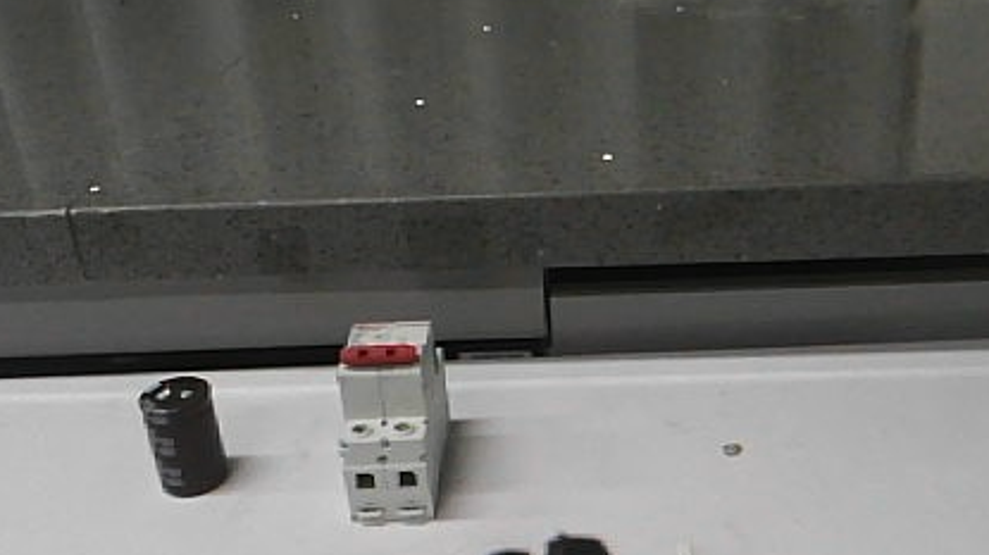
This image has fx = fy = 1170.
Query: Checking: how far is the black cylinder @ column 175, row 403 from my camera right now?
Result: 0.506 m
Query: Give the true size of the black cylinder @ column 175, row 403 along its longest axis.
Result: 0.053 m
